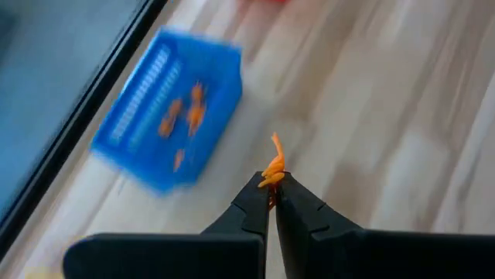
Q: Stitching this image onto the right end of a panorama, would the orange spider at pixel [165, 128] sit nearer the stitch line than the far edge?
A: yes
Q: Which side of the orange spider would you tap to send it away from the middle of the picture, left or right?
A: right
